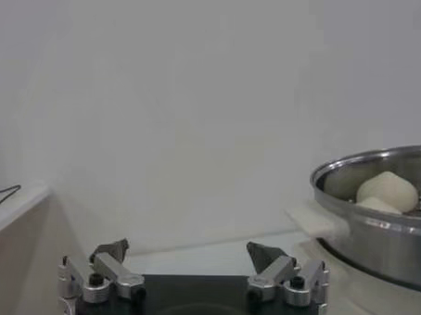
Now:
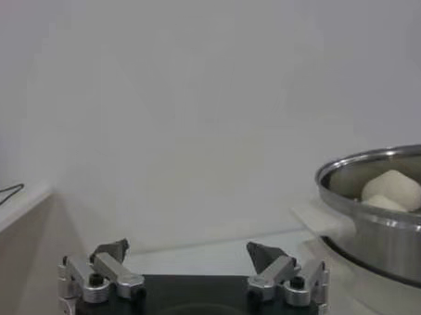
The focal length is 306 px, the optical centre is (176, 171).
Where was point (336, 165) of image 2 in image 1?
[331, 166]
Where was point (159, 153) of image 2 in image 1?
[156, 154]
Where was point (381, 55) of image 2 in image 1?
[376, 56]
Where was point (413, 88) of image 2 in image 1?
[408, 90]
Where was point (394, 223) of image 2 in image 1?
[387, 225]
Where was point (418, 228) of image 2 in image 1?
[411, 230]
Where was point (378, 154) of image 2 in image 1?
[373, 155]
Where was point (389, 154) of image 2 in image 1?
[384, 155]
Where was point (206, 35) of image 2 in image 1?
[202, 37]
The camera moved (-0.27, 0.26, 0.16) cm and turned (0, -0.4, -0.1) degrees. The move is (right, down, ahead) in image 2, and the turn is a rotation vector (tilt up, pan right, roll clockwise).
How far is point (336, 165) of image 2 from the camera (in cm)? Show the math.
In image 1: (331, 166)
Lens distortion: small
Corrected for the turn = (331, 166) rotated by (0, 0.4, 0.1) degrees = (334, 166)
Shift in x = 334 - 336 = -2 px, too small to triangulate
Depth ≈ 46.5 cm
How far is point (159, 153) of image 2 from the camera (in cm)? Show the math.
In image 1: (156, 154)
Lens distortion: small
Corrected for the turn = (156, 154) rotated by (0, 0.4, 0.1) degrees = (158, 154)
Shift in x = 158 - 159 = -1 px, too small to triangulate
Depth ≈ 68.7 cm
